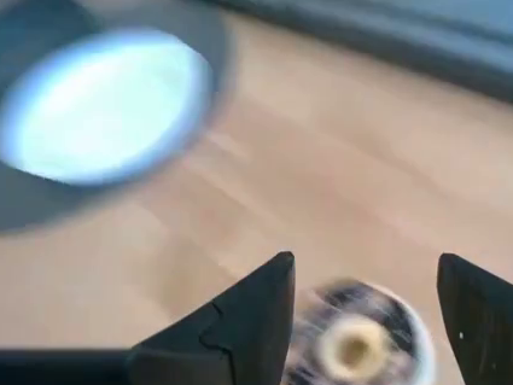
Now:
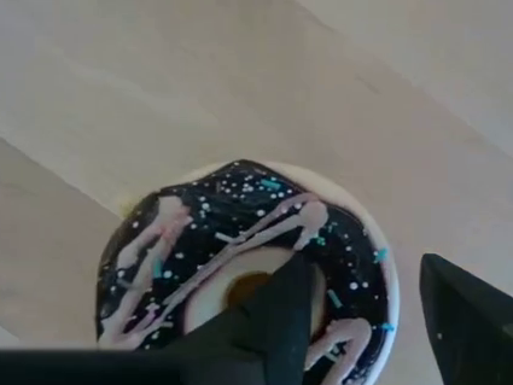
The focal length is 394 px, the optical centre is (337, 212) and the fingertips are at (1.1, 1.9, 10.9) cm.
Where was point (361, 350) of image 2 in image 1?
[405, 368]
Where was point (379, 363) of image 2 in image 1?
[420, 377]
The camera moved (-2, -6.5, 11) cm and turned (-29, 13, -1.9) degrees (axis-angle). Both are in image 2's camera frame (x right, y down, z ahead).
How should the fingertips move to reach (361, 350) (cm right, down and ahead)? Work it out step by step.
Same point in image 1: (405, 368)
Lens distortion: small
Corrected for the turn = (405, 368) rotated by (29, -13, 1.9) degrees = (310, 160)
Shift in y = 160 − 350 = -190 px
Pixels from centre = 160 − 212 = -52 px
Depth = (focal length × move down − pixels from centre × move ahead) ÷ shift = (394 × (-6.5) − (-52) × 11) ÷ (-190) = (-2561 − (-572)) ÷ (-190) = -1989 ÷ (-190) = 10.5 cm
Right of the camera = (x − centre x) × depth ÷ focal length = (361 − 337) × 10.5 ÷ 394 = 0.6 cm
Down from the camera = (y − centre y) × depth ÷ focal length = (350 − 212) × 10.5 ÷ 394 = 3.7 cm
From the fingertips = (right, down, depth) − fingertips = (0.6, 3.7, 10.5) − (1.1, 1.9, 10.9) = (-0.5, 1.8, -0.4) cm
Is that point where the fingertips would close? maybe
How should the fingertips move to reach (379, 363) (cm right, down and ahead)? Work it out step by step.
Same point in image 1: (420, 377)
Lens distortion: small
Corrected for the turn = (420, 377) rotated by (29, -13, 1.9) degrees = (323, 168)
Shift in y = 168 − 363 = -195 px
Pixels from centre = 168 − 212 = -44 px
Depth = (focal length × move down − pixels from centre × move ahead) ÷ shift = (394 × (-6.5) − (-44) × 11) ÷ (-195) = (-2561 − (-484)) ÷ (-195) = -2077 ÷ (-195) = 10.7 cm
Right of the camera = (x − centre x) × depth ÷ focal length = (379 − 337) × 10.7 ÷ 394 = 1.1 cm
Down from the camera = (y − centre y) × depth ÷ focal length = (363 − 212) × 10.7 ÷ 394 = 4.1 cm
From the fingertips = (right, down, depth) − fingertips = (1.1, 4.1, 10.7) − (1.1, 1.9, 10.9) = (0.0, 2.2, -0.2) cm
Is that point where the fingertips would close? no
